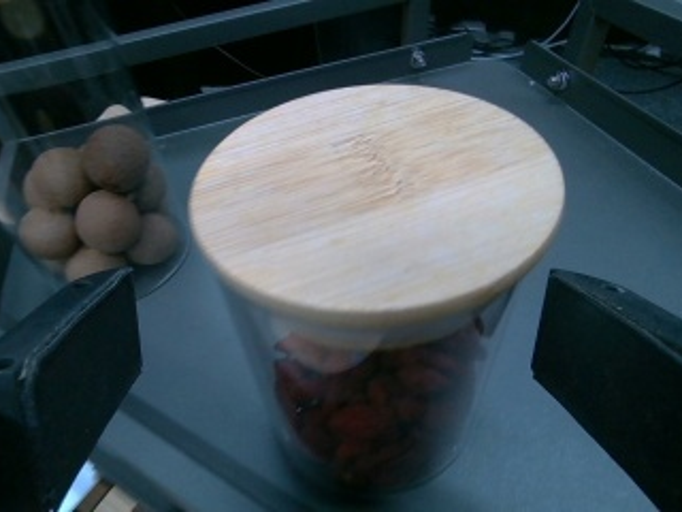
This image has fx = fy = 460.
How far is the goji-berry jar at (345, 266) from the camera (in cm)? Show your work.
Real size ~ 6.1 cm
Endpoints: (190, 197), (491, 331)
Size in the image = sqrt((491 - 190)**2 + (331 - 197)**2) = 329 px
Depth = focal length * real size / size in the image = 460 * 6.1 / 329 = 8.5 cm
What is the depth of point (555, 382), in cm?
8.8
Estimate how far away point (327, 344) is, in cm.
7.7
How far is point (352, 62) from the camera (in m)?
0.271
